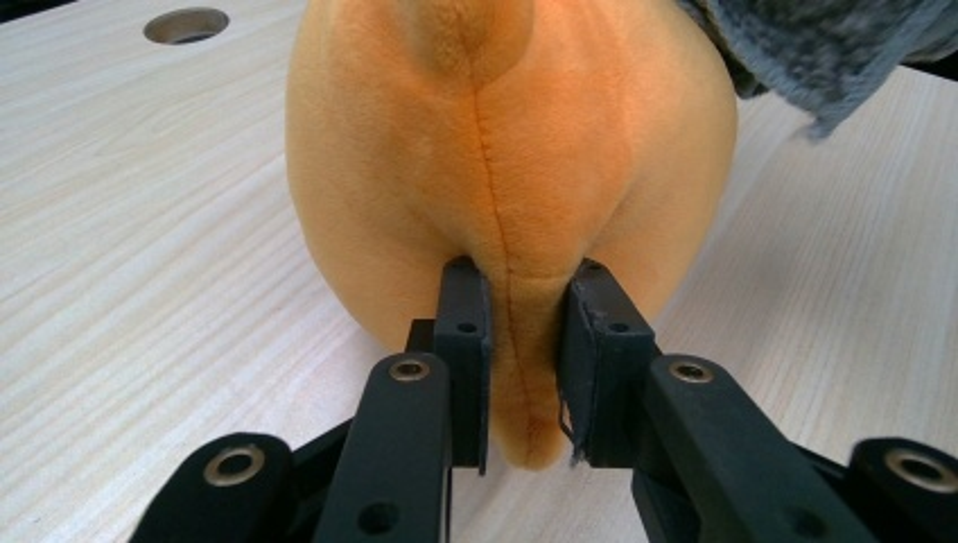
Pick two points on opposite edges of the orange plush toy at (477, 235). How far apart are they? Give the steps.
Real size ≈ 9.4 cm
Opposite edges: (306, 235), (703, 235)
Size in pixels = 703 − 306 = 397 px
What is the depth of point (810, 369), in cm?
16.5
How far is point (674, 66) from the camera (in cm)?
9.4
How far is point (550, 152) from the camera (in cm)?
7.9
